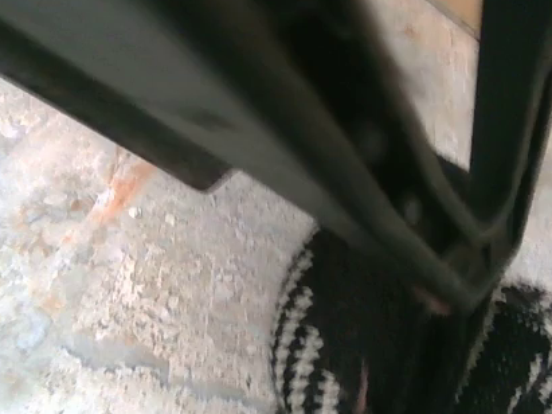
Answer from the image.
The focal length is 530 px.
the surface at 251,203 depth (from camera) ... 15.5 centimetres.
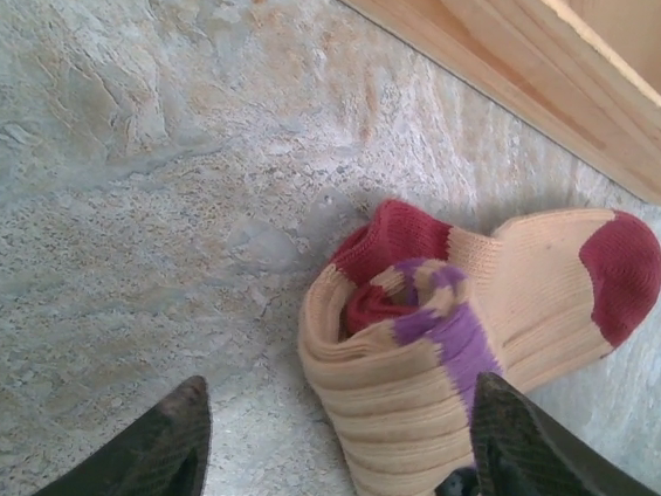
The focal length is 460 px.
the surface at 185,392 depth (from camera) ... 8.3 centimetres.
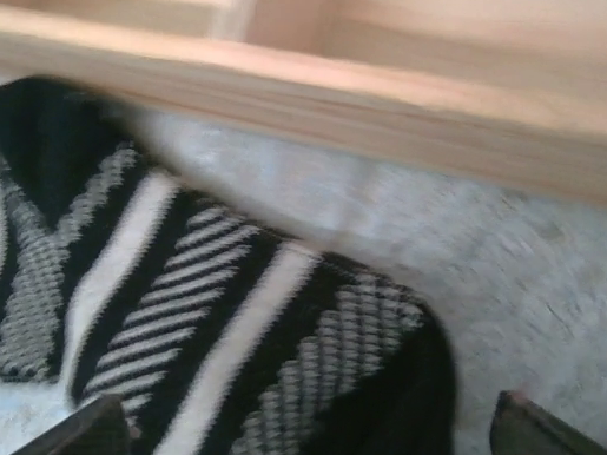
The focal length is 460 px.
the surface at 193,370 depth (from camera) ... 12.2 centimetres.
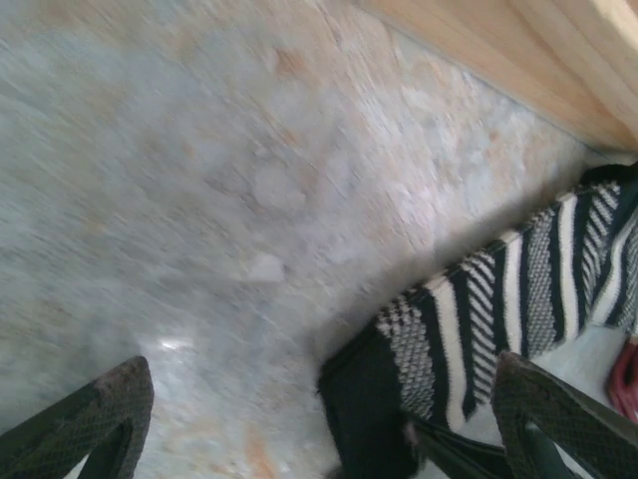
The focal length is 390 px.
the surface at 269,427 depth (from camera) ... 12.7 centimetres.
